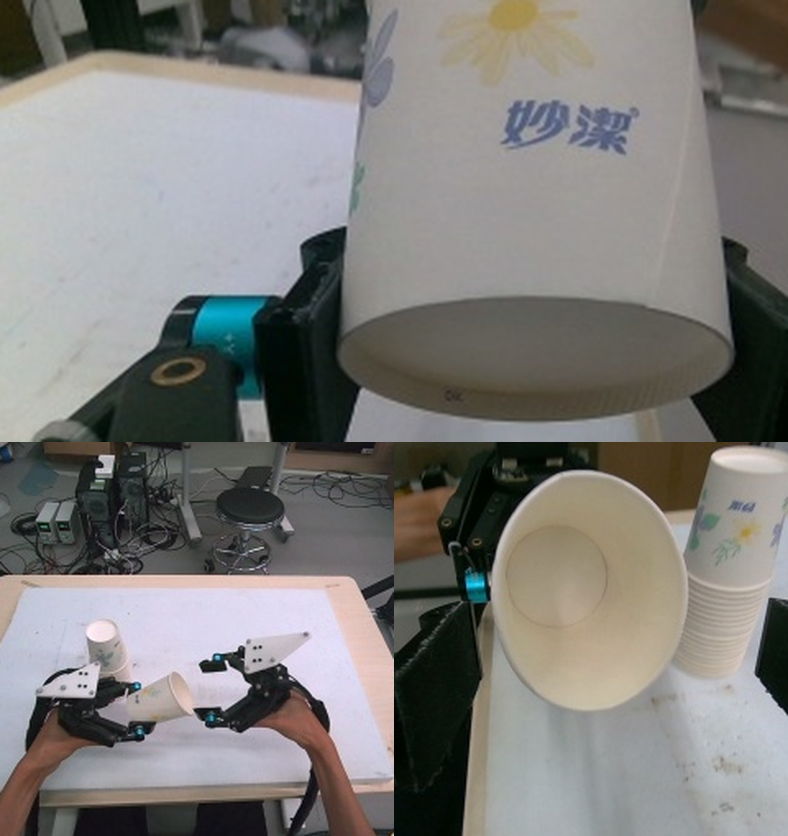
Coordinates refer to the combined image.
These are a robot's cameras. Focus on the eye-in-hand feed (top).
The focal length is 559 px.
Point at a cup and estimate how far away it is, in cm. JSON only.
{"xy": [527, 186], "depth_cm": 6.9}
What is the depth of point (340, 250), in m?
0.098
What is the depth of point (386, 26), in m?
0.086
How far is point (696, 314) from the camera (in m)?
0.072
